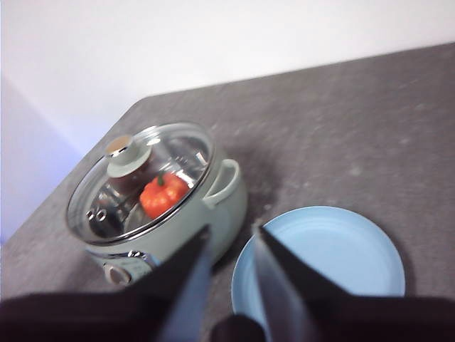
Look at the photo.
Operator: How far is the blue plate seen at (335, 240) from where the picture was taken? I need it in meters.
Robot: Roughly 0.416 meters
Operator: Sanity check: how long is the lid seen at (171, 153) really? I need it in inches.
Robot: Roughly 9.0 inches
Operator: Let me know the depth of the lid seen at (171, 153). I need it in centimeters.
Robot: Roughly 53.2 centimeters
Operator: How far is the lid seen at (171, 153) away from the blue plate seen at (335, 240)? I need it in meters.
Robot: Roughly 0.288 meters
